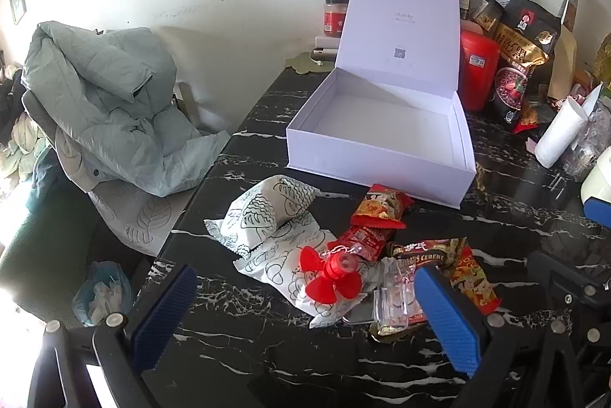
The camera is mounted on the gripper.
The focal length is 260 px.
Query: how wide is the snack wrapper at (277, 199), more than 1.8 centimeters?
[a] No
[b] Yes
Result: b
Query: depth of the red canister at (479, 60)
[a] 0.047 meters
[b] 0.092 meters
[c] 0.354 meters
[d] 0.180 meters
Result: c
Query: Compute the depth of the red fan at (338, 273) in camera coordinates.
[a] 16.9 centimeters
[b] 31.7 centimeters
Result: a
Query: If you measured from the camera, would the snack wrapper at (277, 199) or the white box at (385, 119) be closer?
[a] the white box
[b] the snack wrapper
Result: b
